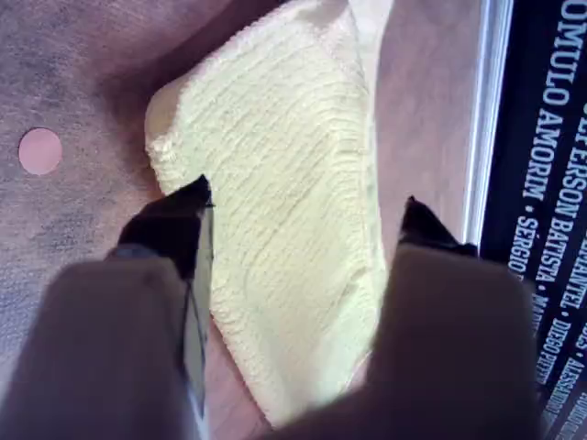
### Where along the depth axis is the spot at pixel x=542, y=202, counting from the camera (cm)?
about 66.1 centimetres

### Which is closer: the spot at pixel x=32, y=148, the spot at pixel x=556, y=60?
the spot at pixel x=32, y=148

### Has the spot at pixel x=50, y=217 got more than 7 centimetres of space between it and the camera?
yes

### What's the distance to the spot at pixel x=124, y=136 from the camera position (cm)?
about 14.0 centimetres

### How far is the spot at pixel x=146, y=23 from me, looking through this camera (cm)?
about 13.5 centimetres

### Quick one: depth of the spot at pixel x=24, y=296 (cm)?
about 12.7 centimetres

